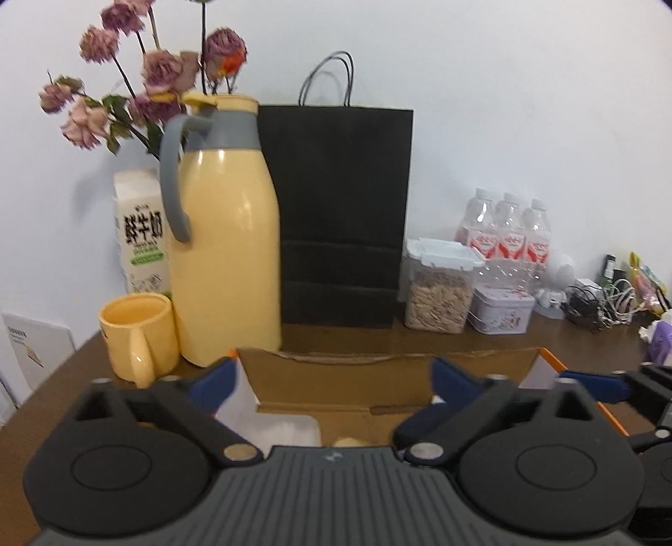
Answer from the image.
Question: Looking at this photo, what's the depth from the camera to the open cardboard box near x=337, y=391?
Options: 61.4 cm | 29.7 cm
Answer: 29.7 cm

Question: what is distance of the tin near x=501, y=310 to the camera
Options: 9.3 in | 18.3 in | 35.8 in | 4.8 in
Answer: 18.3 in

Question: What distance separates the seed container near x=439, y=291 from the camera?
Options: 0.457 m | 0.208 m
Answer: 0.457 m

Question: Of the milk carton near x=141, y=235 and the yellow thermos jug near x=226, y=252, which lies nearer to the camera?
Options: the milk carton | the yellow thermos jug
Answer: the yellow thermos jug

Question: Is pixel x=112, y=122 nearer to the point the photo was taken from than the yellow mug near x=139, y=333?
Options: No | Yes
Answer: No

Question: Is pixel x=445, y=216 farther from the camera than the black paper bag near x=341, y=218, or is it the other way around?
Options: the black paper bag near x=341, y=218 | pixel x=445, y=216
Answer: pixel x=445, y=216

